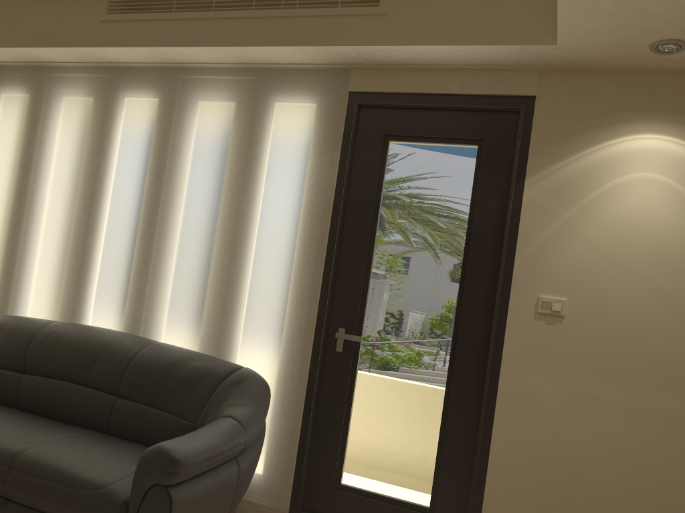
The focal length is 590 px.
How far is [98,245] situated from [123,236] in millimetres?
199

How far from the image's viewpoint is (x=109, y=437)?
3.00 m

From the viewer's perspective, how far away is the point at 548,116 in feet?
9.75

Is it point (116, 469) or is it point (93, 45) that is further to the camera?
point (93, 45)

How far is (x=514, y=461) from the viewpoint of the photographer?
2882mm

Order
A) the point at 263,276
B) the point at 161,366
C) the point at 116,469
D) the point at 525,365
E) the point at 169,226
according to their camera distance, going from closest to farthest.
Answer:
the point at 116,469, the point at 525,365, the point at 161,366, the point at 263,276, the point at 169,226

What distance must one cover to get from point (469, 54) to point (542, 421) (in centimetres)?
183

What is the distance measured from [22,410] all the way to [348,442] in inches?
72.6

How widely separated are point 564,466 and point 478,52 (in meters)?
2.03

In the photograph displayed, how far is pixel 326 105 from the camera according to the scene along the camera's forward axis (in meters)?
3.37

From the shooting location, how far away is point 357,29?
3039 millimetres

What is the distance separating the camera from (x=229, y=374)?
3135mm

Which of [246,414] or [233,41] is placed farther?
[233,41]

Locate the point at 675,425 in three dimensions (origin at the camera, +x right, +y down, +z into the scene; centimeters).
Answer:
(150, 76, 267)

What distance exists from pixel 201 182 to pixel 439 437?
6.62 feet

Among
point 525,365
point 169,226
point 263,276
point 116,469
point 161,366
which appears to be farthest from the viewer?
point 169,226

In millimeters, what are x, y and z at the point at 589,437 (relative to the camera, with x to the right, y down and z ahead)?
(1158, 848, 2780)

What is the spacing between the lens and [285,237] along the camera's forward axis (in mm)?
3383

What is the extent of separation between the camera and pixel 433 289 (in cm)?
315

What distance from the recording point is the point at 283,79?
3.48 m

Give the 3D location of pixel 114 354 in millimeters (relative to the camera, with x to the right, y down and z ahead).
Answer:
(-1246, 536, 3246)

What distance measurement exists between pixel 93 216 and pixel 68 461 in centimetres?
178

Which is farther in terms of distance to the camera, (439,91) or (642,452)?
(439,91)
